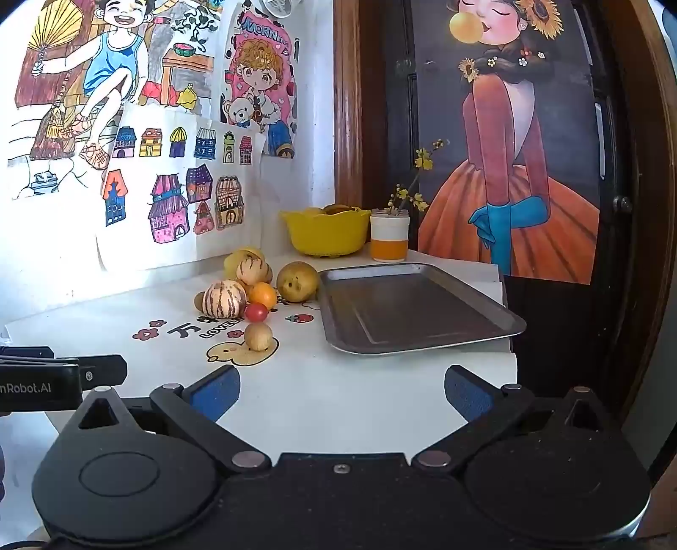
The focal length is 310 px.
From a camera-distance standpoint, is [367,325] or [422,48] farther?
[422,48]

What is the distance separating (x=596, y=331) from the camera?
771 mm

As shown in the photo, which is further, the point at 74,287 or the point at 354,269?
the point at 354,269

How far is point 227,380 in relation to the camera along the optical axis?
0.372 ft

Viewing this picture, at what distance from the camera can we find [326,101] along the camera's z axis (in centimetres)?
71.6

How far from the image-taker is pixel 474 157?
31.30 inches

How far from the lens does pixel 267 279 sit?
1.379ft

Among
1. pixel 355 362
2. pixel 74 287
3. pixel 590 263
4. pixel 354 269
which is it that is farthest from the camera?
pixel 590 263

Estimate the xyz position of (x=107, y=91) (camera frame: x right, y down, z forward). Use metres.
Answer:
(-0.324, -0.278, 0.277)

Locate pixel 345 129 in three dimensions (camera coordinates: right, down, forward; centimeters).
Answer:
(1.0, -40.2, 70.9)

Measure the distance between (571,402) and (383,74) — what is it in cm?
101.5

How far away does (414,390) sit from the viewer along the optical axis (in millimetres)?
213

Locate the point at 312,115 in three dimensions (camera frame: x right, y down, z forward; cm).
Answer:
(-7.7, -46.6, 73.8)

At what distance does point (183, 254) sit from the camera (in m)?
0.461

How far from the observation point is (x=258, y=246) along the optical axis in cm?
64.1

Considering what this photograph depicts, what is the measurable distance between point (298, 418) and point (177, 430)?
12.9cm

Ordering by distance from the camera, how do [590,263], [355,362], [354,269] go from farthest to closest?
[590,263] > [354,269] > [355,362]

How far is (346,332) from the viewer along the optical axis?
30.7 cm

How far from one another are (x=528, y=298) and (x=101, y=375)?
0.999 m

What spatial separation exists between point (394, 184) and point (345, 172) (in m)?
0.227

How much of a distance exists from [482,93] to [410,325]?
31.86 inches

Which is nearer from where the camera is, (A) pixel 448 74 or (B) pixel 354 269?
(B) pixel 354 269

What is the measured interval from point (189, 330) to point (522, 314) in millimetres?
914
